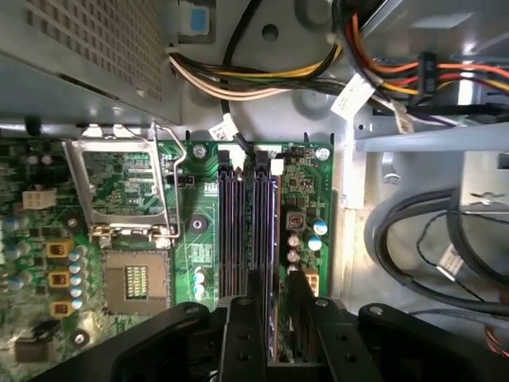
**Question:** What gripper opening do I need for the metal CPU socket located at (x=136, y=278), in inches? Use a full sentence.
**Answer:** A gripper closing on the metal CPU socket located at (x=136, y=278) needs an opening of about 1.5 inches.

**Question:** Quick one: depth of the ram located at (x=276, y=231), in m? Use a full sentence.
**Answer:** Measured from the camera, the ram located at (x=276, y=231) is 0.180 metres away.

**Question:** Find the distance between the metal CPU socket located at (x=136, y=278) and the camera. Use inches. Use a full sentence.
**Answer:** Along the camera's viewing axis, the metal CPU socket located at (x=136, y=278) is 7.6 inches out.

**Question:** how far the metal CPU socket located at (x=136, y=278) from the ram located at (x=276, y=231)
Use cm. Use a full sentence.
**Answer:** The distance from the metal CPU socket located at (x=136, y=278) to the ram located at (x=276, y=231) is 9.1 centimetres.

